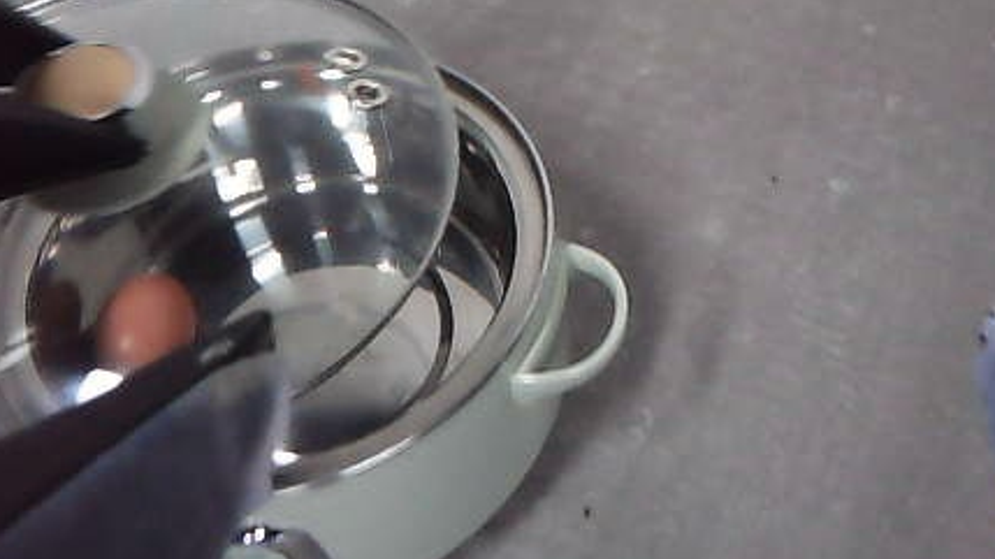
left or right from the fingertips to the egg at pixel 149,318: left
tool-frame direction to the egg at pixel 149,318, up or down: down
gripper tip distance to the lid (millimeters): 448
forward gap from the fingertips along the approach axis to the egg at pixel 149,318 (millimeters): 314
